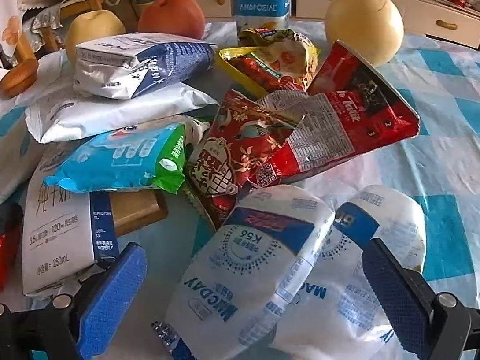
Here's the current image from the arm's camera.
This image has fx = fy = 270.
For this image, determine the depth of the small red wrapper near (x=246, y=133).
13.8 cm
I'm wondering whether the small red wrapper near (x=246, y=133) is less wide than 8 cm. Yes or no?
yes
